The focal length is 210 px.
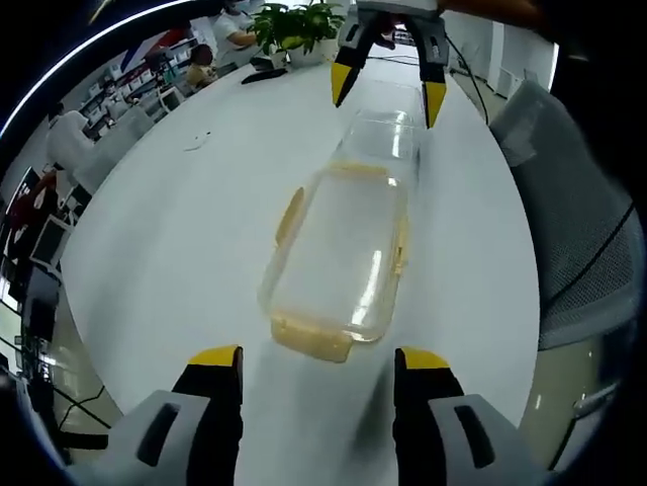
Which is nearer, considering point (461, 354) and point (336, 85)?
point (461, 354)

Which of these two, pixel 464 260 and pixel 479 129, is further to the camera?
pixel 479 129

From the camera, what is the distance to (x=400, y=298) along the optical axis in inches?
6.53

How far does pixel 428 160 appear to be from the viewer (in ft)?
0.80

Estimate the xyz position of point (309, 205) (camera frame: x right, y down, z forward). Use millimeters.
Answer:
(-11, -49, 224)

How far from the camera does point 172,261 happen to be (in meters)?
0.22

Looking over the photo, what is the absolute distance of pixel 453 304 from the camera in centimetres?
15.5

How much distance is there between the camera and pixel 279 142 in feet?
0.98

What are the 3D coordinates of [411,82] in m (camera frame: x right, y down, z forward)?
(0.256, -0.469, 0.418)

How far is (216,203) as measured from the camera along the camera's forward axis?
251mm

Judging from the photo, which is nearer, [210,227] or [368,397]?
[368,397]

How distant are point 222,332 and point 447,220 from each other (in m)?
0.25

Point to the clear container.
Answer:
(339,253)

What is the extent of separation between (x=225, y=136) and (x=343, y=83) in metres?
0.29

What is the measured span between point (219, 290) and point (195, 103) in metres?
0.84

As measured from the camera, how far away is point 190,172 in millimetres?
305

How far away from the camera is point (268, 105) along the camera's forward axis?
396 millimetres

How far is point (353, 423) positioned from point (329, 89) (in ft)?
1.93
